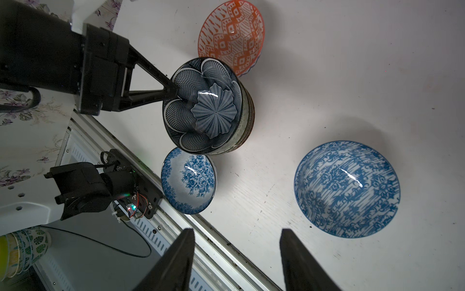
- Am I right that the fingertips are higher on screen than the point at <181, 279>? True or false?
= True.
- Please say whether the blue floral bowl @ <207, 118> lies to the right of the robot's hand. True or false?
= False.
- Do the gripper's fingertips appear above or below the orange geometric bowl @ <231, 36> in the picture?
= Below.
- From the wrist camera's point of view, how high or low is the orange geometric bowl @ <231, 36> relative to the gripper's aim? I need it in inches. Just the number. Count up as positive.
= 4.7
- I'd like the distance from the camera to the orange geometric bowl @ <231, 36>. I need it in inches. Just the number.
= 12.1
